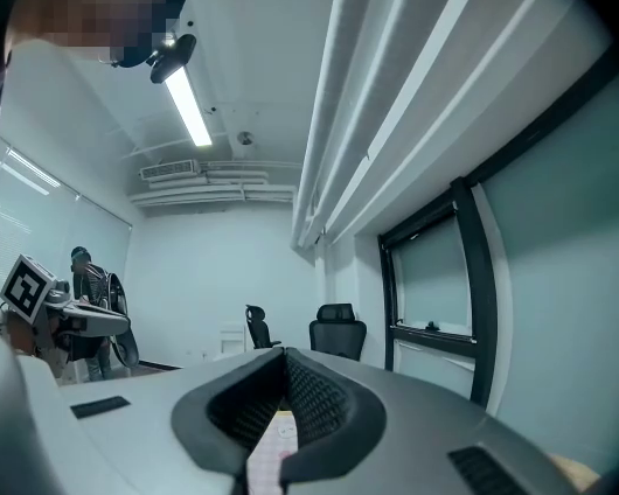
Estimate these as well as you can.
Query: Would you say the spot at <320, 298> lies more than 2.9 meters from where the camera is?
Result: no
Query: Estimate depth: the spot at <211, 298>. A rough figure will do.
Result: 2.2 meters
Query: Which is closer: the spot at <409, 160>, the spot at <280, 200>?
Result: the spot at <409, 160>
Query: Along the viewing direction, how far away is the spot at <264, 328>? A rough figure will do.
Result: 1.5 meters
Query: From where this photo was taken, how far away is the spot at <290, 286>? A rough figure will do.
Result: 2.5 meters
Query: Compute the norm of the vector from the spot at <290, 286> to the spot at <264, 328>. A rough figure will do.
Result: 1.0 meters
Query: What distance is the spot at <280, 153> from the camera at? A rough figure will do.
Result: 2.5 meters
